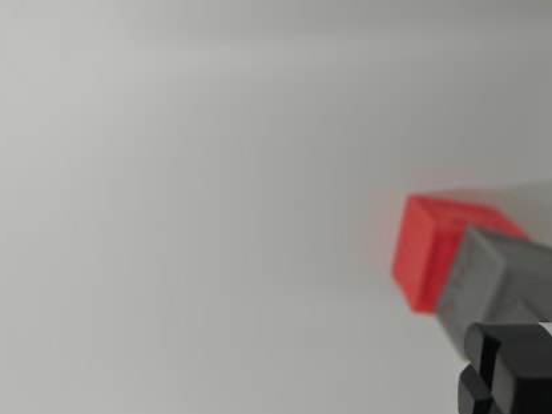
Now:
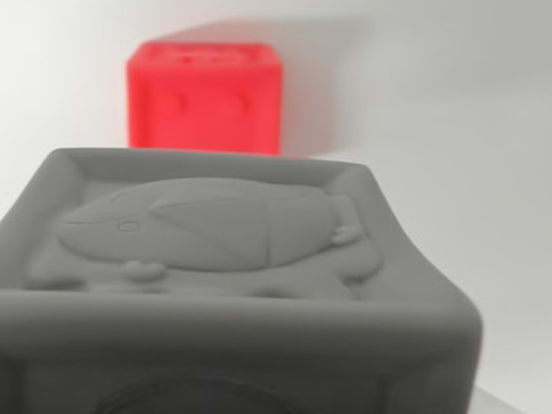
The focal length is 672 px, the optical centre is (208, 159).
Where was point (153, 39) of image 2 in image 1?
[417, 193]
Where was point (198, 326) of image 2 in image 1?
out of view
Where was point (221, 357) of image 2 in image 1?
out of view
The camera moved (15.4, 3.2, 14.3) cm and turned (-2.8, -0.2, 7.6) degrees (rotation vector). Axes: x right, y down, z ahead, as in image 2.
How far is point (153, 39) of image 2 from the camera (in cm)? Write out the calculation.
In image 1: (417, 193)
Lens distortion: small
With the camera's turn undone = (417, 193) rotated by (2.8, 0.2, -7.6) degrees = (420, 132)
Parallax in x = 420 - 153 = 267 px
Pixels from centre = 420 - 208 = 212 px
Depth = (focal length · move right - pixels from centre · move ahead) / parallax = (672 · 15.4 - 212 · 14.3) / 267 = (10348.8 - 3031.6) / 267 = 7317.2 / 267 = 27.4 cm
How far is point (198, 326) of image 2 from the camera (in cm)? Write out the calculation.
In image 1: out of view, so can't triangulate
Estimated depth ≈ 7.2 cm
